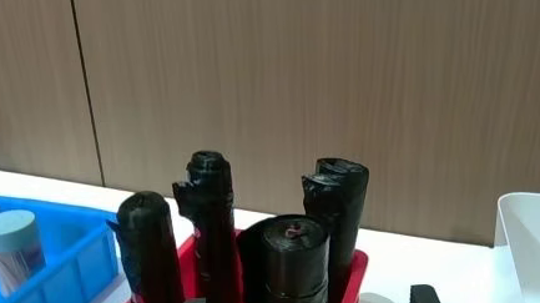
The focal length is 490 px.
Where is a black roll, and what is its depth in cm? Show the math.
Position in the image: (144, 230)
Edges: (127, 278), (179, 268)
Size in the image = sqrt((179 - 127)**2 + (278 - 268)**2) = 53 px
Actual size ~ 3.7 cm
Depth = focal length * actual size / size in the image = 490 * 3.7 / 53 = 34.2 cm
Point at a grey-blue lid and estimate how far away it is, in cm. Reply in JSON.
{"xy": [8, 232], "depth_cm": 46.7}
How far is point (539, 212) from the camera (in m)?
0.470
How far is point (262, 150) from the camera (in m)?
0.643
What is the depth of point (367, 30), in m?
0.546
